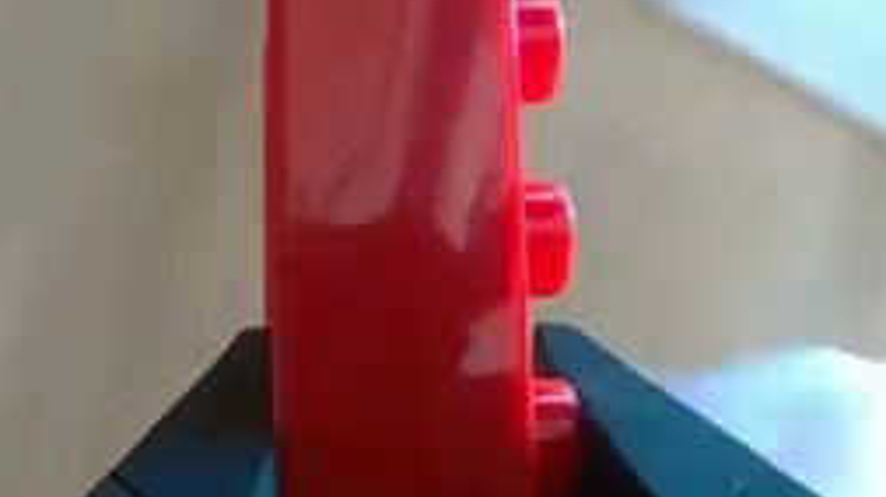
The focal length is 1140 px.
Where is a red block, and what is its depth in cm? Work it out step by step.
Location: (400, 323)
Endpoints: (270, 363), (533, 358)
Size in the image = √((533 − 270)² + (363 − 358)²) = 263 px
Physical size ≈ 1.9 cm
Depth = focal length × physical size ÷ size in the image = 1140 × 1.9 ÷ 263 = 8.2 cm
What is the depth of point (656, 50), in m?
0.25
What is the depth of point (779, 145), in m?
0.26
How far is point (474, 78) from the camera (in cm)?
8.9
